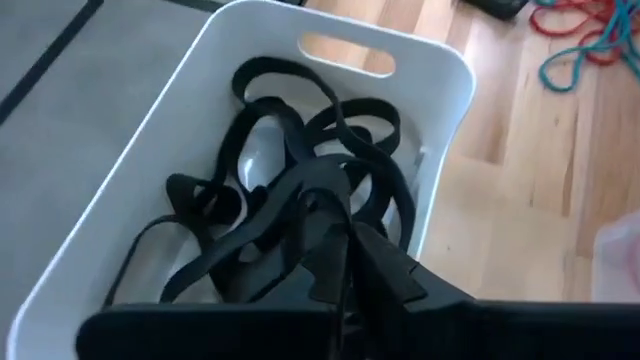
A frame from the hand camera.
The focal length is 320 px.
(1) What's the camera's distance to the white basket seen at (439, 119)?
Options: 181 millimetres | 25 millimetres | 94 millimetres | 49 millimetres
Solution: 181 millimetres
(2) Depth of the point at (375, 113) from the viewer?
Options: 124 millimetres | 204 millimetres
Solution: 204 millimetres
(3) What's the extra depth of the point at (23, 30) beyond the point at (473, 23)?
Options: 537 millimetres | 249 millimetres | 1158 millimetres
Solution: 1158 millimetres
(4) How much distance separates the camera from the point at (176, 113)?
Options: 331 millimetres | 680 millimetres | 78 millimetres | 161 millimetres
Solution: 161 millimetres
